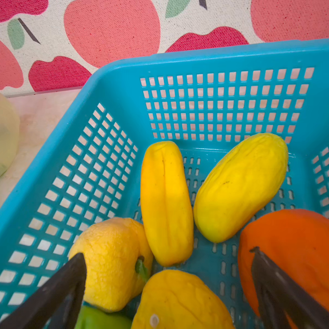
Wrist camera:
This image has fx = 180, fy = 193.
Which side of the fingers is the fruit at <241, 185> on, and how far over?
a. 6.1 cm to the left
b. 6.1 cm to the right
b. 6.1 cm to the right
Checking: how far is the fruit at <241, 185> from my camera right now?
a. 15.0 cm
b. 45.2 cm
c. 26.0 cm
a. 15.0 cm
